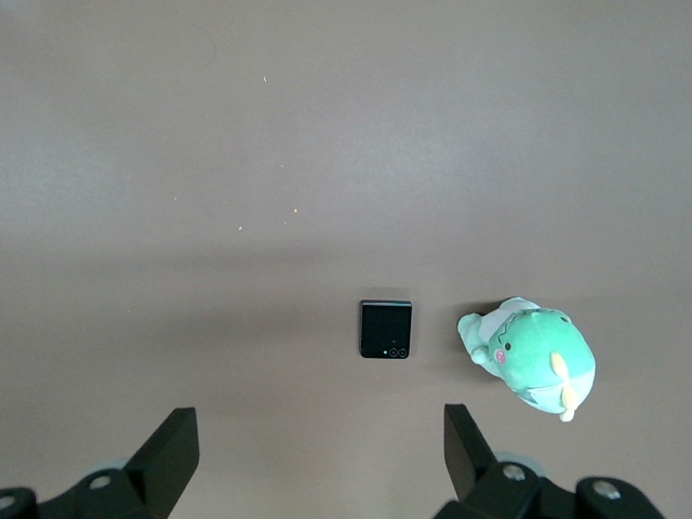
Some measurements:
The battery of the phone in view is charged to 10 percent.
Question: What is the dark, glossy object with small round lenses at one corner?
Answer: A folded flip phone.

Question: Camera distance of the phone at <385, 329>? Report lengths in centimeters.
Answer: 59.4

Question: 30 centimeters — is the spot at pixel <449, 350> closer than that to the camera?
Answer: no

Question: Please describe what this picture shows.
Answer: The picture shows a black folded phone and a mint-green plush toy lying on a plain grey surface, with dark gripper parts visible along the bottom edge.

Question: what's the real distance the spot at pixel <455, 140> to the spot at pixel <125, 229>
Report lengths in centimeters.
Answer: 47.4

Question: Is the camera more than 40 centimeters away from the spot at pixel <664, 118>?
Answer: yes

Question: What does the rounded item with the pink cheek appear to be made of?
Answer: It appears to be made of soft plush fabric.

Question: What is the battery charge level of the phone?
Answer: The battery of the phone is charged to 10 percent.

